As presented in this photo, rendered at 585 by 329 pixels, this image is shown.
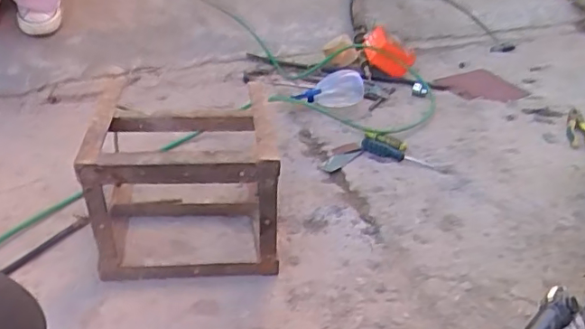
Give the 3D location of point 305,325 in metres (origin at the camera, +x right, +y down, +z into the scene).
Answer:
(0.019, 0.233, 0.805)

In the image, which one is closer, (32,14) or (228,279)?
(228,279)

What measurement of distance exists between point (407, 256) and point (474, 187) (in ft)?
0.839

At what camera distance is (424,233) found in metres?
0.983

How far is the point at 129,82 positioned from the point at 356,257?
78.3 centimetres

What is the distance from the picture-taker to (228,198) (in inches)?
41.33

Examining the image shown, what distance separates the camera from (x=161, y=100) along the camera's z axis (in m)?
1.431

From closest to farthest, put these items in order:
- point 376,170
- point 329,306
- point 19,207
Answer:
point 329,306, point 19,207, point 376,170

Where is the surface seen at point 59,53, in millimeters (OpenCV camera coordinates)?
(-610, -289, 1456)

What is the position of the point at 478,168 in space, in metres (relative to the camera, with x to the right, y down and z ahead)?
(0.387, 0.008, 1.156)

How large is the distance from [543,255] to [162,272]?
0.632 metres

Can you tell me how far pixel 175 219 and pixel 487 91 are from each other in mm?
896

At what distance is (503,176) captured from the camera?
44.78 inches

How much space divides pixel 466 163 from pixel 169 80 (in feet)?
2.511

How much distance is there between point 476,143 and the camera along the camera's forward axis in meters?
1.226

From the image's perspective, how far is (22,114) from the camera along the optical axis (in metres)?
1.247

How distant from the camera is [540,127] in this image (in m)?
1.291

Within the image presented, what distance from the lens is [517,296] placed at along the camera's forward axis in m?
0.855

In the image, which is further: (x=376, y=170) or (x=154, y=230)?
(x=376, y=170)

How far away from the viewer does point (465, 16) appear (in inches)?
65.58

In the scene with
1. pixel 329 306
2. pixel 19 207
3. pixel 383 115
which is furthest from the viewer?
pixel 383 115

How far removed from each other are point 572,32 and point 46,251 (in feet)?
5.301
